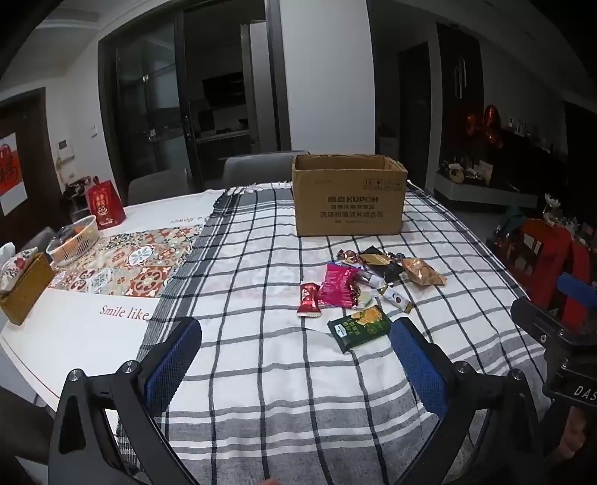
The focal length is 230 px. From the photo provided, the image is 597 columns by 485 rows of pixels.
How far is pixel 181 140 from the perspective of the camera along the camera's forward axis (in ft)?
4.864

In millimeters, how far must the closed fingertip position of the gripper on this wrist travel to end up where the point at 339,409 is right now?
164

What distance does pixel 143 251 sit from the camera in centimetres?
51.5

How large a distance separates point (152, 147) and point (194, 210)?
54.23 inches

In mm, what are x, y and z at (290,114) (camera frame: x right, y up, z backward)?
(-36, 926, -1325)

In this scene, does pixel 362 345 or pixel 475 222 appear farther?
pixel 475 222

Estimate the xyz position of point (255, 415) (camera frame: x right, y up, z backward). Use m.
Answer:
(-0.045, -0.180, -0.206)

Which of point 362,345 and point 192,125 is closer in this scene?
point 362,345

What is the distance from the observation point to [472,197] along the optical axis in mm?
1951

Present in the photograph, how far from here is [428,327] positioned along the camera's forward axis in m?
0.281

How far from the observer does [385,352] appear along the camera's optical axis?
0.850ft

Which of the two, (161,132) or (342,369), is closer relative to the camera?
(342,369)

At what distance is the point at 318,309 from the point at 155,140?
191.5 cm

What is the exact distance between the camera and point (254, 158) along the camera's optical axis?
0.868 meters

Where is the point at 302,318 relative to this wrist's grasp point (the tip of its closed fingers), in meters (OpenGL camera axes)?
(0.010, -0.058, -0.193)

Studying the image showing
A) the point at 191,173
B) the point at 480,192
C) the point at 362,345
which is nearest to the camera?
the point at 362,345

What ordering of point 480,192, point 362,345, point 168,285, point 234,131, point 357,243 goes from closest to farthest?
point 362,345
point 168,285
point 357,243
point 480,192
point 234,131

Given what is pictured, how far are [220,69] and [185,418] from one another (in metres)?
4.014

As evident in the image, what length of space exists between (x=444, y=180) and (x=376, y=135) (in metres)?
1.251

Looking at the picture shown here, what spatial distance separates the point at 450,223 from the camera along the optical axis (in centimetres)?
51.8

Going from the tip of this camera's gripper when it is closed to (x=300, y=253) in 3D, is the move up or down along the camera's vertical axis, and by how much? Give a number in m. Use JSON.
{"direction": "up", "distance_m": 0.034}

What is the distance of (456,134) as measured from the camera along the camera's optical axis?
1888 millimetres

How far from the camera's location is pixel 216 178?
340.5 centimetres

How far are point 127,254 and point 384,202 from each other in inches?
26.19

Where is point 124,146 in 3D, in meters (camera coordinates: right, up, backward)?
(-1.502, 0.944, -1.436)

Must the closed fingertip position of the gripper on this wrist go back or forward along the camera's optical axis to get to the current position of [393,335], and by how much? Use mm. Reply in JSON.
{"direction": "back", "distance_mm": 27}

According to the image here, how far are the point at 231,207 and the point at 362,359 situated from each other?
58.5 centimetres
